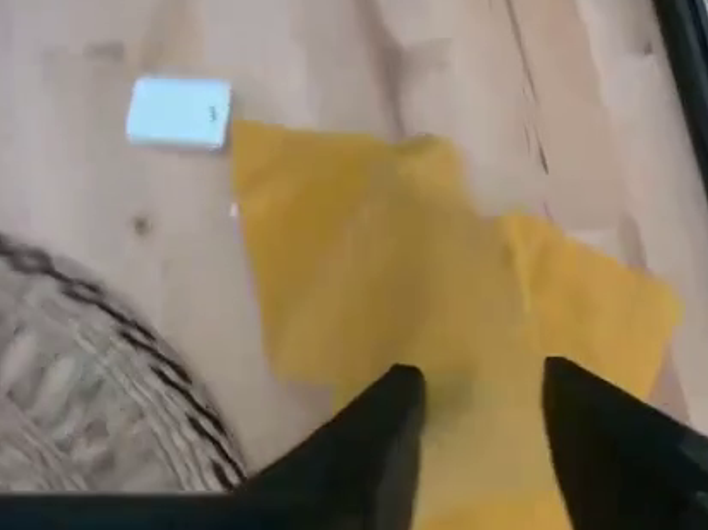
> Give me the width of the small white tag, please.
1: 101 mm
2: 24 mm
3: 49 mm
3
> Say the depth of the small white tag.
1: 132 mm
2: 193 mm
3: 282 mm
3
